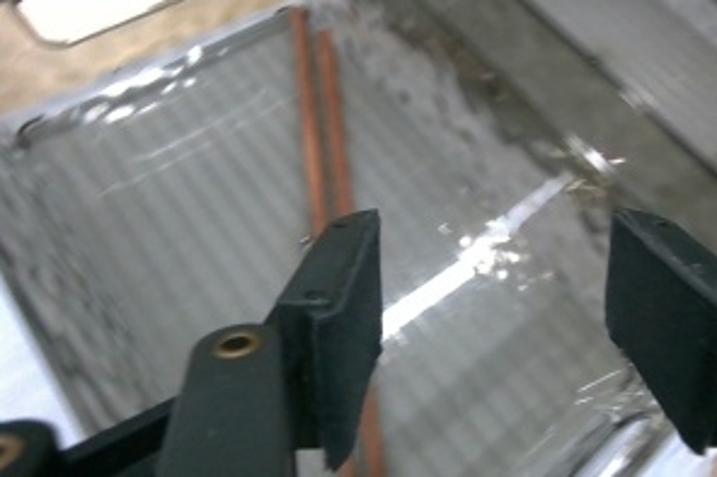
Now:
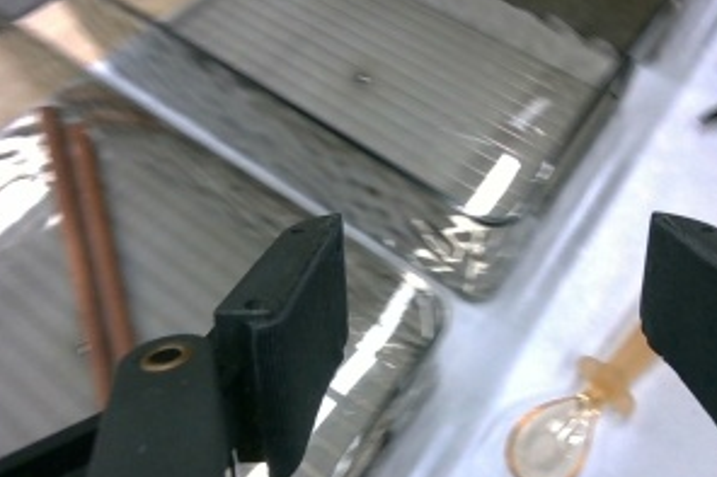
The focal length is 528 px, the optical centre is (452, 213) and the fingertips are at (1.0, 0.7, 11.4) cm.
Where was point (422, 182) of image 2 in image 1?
out of view
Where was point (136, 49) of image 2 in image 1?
out of view
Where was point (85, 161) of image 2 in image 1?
[328, 69]
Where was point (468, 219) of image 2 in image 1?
out of view
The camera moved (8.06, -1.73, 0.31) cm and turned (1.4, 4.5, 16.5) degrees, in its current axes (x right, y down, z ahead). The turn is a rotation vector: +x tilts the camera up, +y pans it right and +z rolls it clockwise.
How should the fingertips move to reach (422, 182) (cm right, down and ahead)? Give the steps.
In image 1: out of view, so can't triangulate
Estimated depth ≈ 17.4 cm
Right of the camera = (x - centre x) × depth / focal length = (422 - 452) × 17.4 / 528 = -1.0 cm
Down from the camera = (y - centre y) × depth / focal length = (182 - 213) × 17.4 / 528 = -1.0 cm
Offset = (right, down, depth) - fingertips = (-1.0, -1.0, 17.4) - (1.0, 0.7, 11.4) = (-2.0, -1.7, 6.0) cm
Would the fingertips close on that exact spot? no
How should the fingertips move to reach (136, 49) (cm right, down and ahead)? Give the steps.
In image 1: out of view, so can't triangulate
Estimated depth ≈ 24.9 cm
Right of the camera ≈ -15.1 cm
Down from the camera ≈ -7.8 cm
Offset = (right, down, depth) - fingertips = (-15.1, -7.8, 24.9) - (1.0, 0.7, 11.4) = (-16.1, -8.5, 13.5) cm
Would the fingertips close on that exact spot? no
